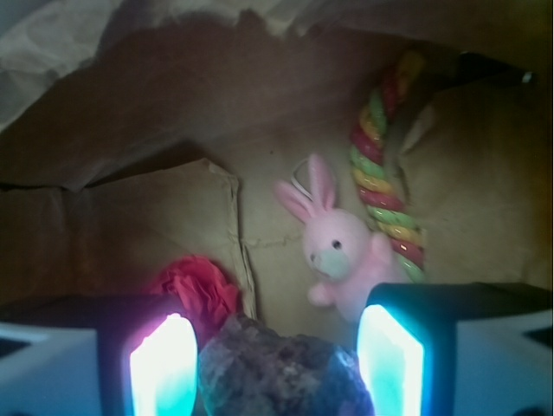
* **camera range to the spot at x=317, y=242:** 138 mm
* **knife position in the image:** no knife in view
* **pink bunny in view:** yes
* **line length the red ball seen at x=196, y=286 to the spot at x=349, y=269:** 73 mm
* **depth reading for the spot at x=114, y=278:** 167 mm
